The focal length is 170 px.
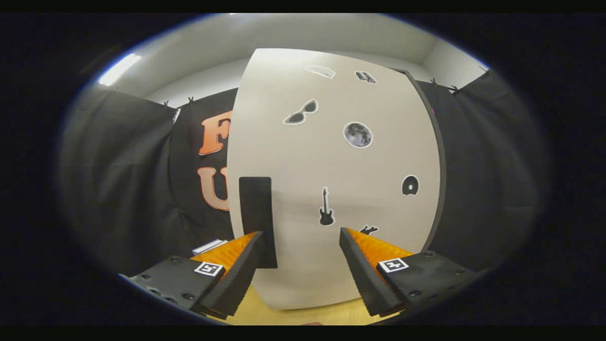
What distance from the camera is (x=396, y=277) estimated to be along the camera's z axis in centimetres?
5.9

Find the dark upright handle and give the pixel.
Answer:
(256, 210)

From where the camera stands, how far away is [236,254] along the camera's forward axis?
10.1 centimetres

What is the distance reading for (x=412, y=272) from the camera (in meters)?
0.059

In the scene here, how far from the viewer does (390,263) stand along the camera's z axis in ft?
0.243

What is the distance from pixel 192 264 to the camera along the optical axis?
0.222ft

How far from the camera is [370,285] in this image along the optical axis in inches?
2.60

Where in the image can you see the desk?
[286,317]

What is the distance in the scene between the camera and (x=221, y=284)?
61mm

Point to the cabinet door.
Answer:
(347,164)
